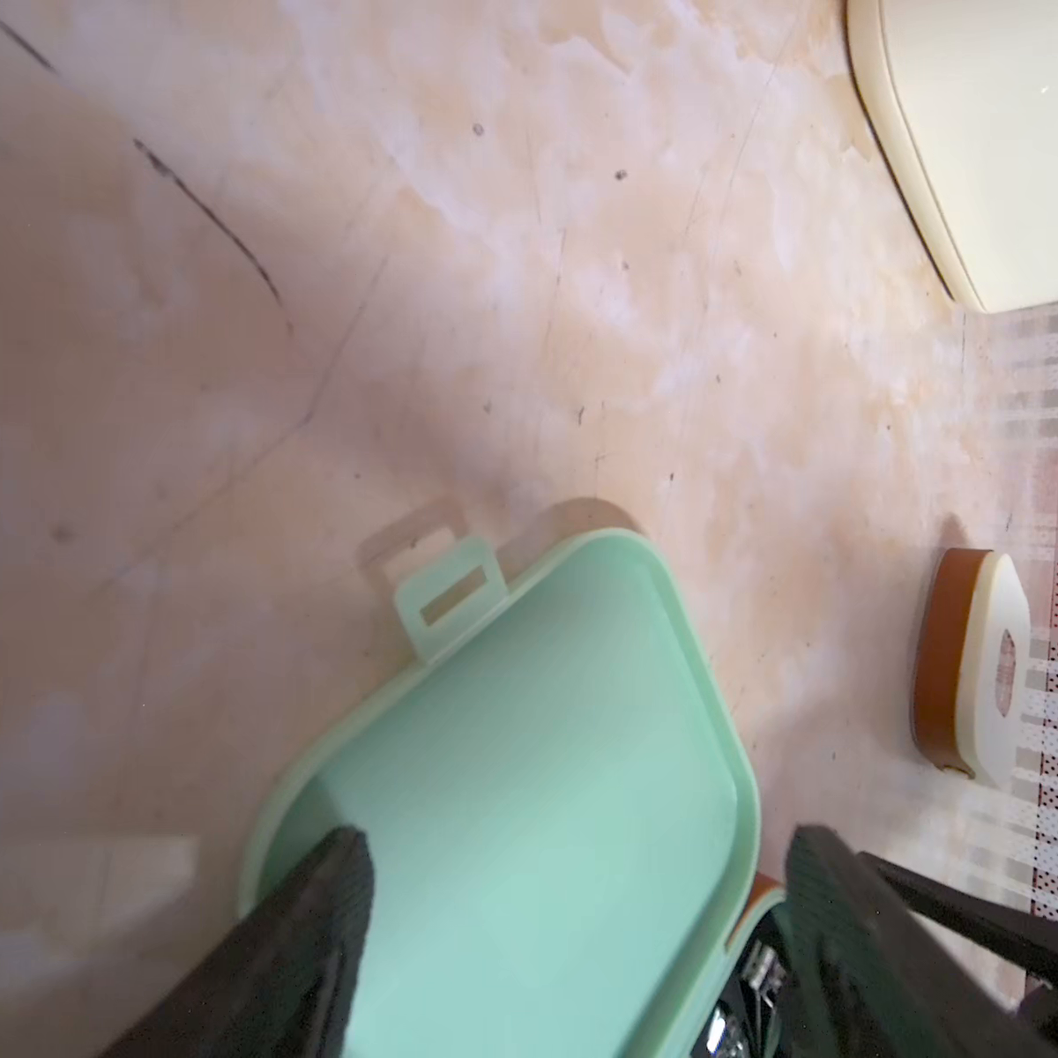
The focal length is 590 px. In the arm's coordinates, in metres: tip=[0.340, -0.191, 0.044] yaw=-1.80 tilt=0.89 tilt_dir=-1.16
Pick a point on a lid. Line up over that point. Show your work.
Lid: at (540, 777)
Spot straight below the gripper: (474, 804)
Error right in the picture ≈ 0.016 m
Error up in the picture ≈ 0.000 m
Picture right, in the arm's axes = (cos(yaw), sin(yaw)) = (cos(-1.80), sin(-1.80)) = (-0.227, -0.974)
Picture up, in the arm's axes = (-sin(yaw), cos(yaw)) = (0.974, -0.227)
Move = error right × picture right + error up × picture up = 0.016 × (-0.227, -0.974) + 0.000 × (0.974, -0.227) = (-0.004, -0.016) m
New position = tip + move = (0.340, -0.191) + (-0.004, -0.016) = (0.336, -0.207) m
Distance to move = √((-0.004)² + (-0.016)²) = 0.016 m
Already lined up (within 0.02 m)? 0.016 < 0.02, so yes
